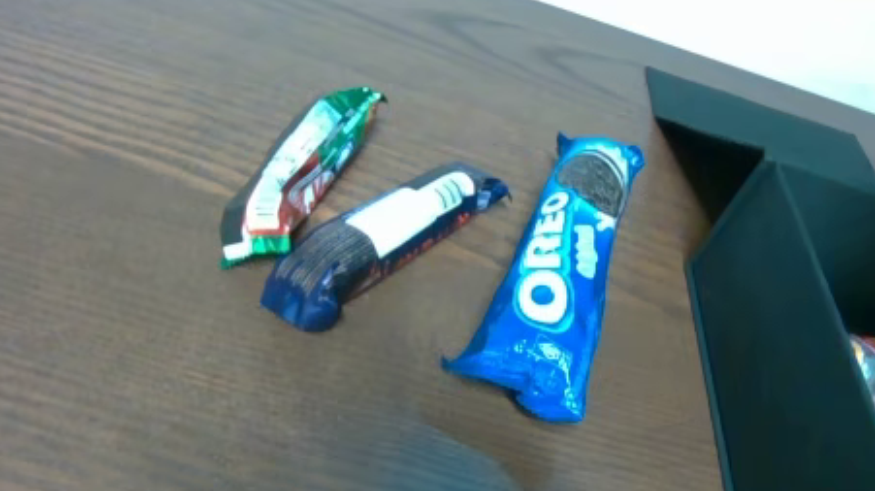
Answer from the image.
Do you know how wide the green packet at pixel (317,144) is? In inches, please. Return JSON.

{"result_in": 1.3}

Which is closer to where the photo was taken from, the green packet at pixel (317,144) or the blue Oreo packet at pixel (528,354)? Return JSON.

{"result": "blue Oreo packet"}

Let me check the distance from the blue Oreo packet at pixel (528,354) to the green packet at pixel (317,144). In inches, please. Return JSON.

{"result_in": 5.7}

